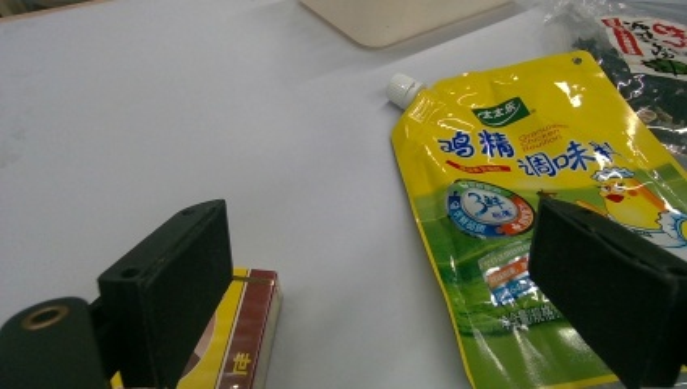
So how far away from us is the spot at <337, 136> in this picture? Measure in m.
Around 0.23 meters.
Does the spot at <579, 192> sit beyond the 0.3 meters mark from the camera? True or false?
False
I need to know which of the spot at <426, 282> and the spot at <8, 182> is farther from the camera.
The spot at <8, 182> is further.
Distance of the spot at <99, 315> from the lens? Measure in m.
0.06 meters.
Please tell me whether the spot at <462, 279> or the spot at <287, 47> is farther from the camera.
the spot at <287, 47>
